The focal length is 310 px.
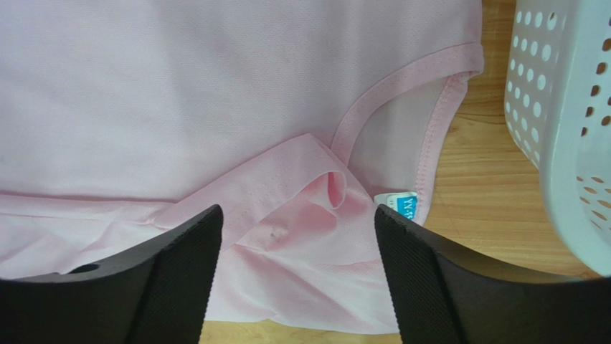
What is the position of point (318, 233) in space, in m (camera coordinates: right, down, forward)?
(0.012, 0.049, 0.234)

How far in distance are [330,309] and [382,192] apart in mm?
118

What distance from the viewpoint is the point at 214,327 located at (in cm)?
28.6

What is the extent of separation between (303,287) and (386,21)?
204 mm

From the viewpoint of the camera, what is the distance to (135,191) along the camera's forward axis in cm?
23.5

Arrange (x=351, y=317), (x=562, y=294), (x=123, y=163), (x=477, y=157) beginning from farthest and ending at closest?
(x=351, y=317)
(x=123, y=163)
(x=477, y=157)
(x=562, y=294)

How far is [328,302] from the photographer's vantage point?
26.0 centimetres

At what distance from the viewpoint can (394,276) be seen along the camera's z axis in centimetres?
11.9

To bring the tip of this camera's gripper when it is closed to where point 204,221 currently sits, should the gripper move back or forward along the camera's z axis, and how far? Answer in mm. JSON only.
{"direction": "back", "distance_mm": 31}

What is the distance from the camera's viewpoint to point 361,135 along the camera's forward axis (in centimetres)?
20.1

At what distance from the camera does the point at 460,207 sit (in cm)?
21.5

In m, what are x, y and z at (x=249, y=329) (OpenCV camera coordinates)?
(-0.048, 0.147, 0.282)

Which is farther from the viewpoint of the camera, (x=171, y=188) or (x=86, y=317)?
(x=171, y=188)

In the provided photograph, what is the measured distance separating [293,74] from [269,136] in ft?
0.144

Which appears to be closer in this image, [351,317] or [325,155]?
[325,155]

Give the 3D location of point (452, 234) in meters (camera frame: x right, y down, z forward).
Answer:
(0.109, 0.047, 0.223)

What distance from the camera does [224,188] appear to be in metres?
0.226

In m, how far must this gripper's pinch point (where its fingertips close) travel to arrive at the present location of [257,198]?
0.084

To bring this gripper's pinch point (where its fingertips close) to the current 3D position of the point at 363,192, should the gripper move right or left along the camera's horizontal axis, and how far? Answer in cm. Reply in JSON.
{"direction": "right", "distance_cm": 4.4}

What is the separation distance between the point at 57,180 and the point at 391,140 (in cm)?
25.3

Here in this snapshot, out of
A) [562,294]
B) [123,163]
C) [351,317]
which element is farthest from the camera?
[351,317]

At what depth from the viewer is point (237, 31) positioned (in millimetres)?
183

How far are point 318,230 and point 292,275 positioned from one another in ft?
0.162

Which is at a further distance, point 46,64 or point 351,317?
point 351,317

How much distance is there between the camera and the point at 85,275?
0.064 m

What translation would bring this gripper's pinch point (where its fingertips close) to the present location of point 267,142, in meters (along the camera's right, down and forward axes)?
(-0.022, -0.036, 0.060)

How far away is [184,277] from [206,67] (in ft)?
0.455
